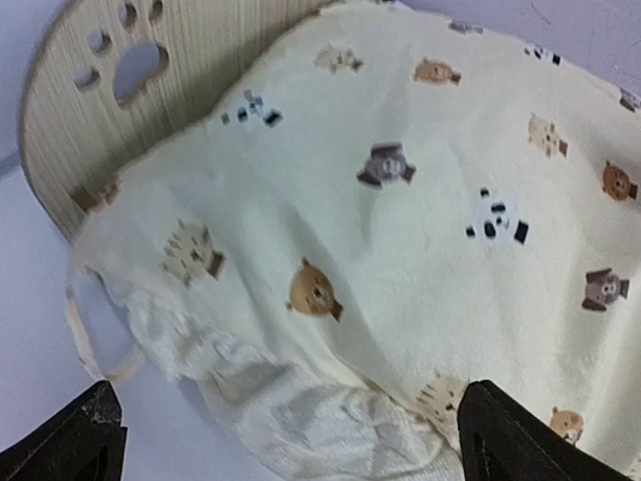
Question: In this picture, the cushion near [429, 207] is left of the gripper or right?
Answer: Right.

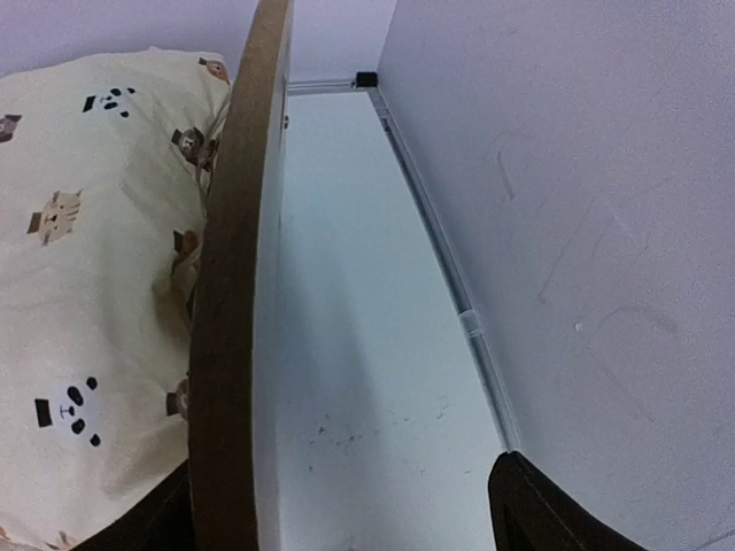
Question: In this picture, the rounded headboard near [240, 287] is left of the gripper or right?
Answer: Left.

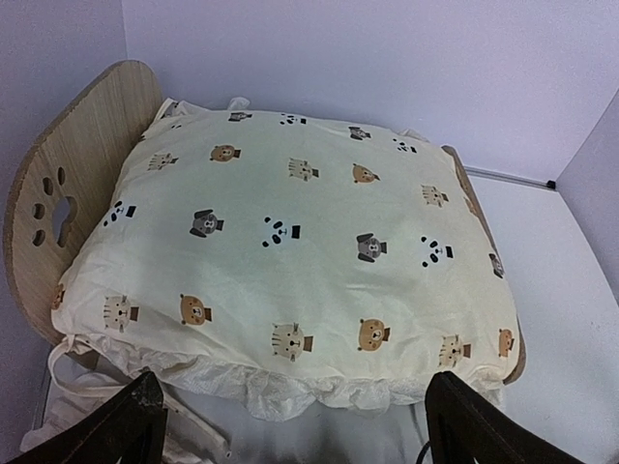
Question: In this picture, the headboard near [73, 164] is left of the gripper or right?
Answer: Left.

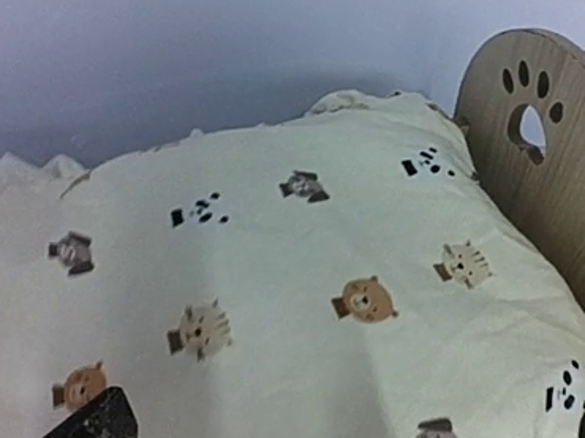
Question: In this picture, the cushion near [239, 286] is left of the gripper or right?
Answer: Left.

